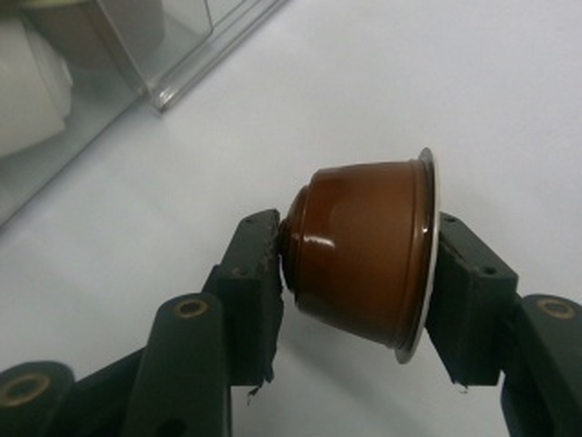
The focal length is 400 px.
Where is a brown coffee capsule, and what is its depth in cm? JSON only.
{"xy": [359, 224], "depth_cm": 8.5}
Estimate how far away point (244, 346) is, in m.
0.07
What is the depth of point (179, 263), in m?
0.14
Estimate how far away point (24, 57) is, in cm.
11.0
